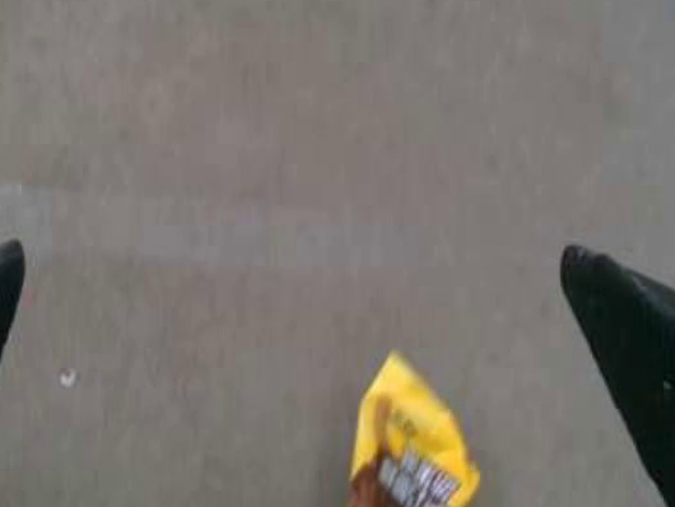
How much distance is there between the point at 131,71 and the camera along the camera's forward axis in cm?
49.3

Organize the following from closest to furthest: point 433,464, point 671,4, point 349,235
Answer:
point 433,464 → point 349,235 → point 671,4

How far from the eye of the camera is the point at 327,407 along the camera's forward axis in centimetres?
36.6

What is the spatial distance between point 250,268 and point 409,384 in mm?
117

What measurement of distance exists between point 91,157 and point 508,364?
0.302m

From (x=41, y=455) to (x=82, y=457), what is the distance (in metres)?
0.022

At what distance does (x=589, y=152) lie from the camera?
508 millimetres

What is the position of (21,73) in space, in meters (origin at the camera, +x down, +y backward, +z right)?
(-0.111, -0.474, -0.258)

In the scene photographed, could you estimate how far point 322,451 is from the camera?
1.153 feet

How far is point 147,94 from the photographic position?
1.577ft

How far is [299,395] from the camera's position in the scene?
0.366 m

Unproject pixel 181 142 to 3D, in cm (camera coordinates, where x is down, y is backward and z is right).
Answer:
(-6.3, -45.8, -11.8)

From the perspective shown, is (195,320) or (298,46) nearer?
(195,320)

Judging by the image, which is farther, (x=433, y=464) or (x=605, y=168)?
(x=605, y=168)

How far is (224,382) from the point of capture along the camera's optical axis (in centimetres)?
36.3

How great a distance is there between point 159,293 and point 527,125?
304mm

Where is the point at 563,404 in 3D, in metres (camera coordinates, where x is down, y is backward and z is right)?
(0.065, -0.389, 0.128)

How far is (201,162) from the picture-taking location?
1.482 ft

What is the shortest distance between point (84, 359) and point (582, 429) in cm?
28.9

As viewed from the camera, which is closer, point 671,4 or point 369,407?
point 369,407

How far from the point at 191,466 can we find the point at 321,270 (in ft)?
0.432

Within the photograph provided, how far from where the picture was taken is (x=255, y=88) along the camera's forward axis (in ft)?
1.642

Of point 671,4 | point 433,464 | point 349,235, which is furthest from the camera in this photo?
point 671,4
